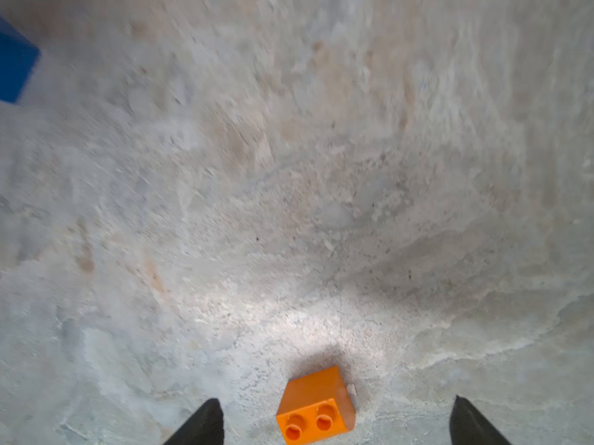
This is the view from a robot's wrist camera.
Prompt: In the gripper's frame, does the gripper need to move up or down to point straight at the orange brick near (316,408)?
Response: down

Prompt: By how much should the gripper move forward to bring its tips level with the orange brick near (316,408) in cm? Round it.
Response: 3 cm

